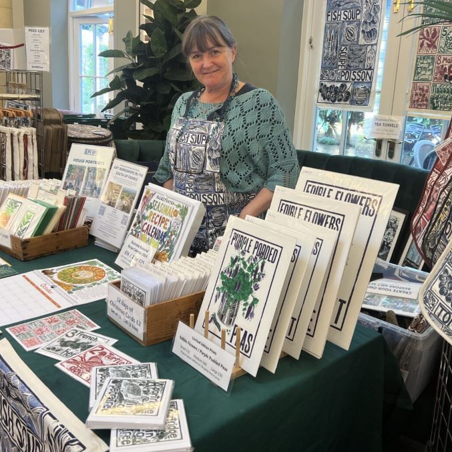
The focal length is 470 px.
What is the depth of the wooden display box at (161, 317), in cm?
110.8
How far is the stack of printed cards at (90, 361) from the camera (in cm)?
102.6
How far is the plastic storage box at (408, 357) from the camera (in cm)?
141.3
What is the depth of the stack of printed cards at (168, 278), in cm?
112.8
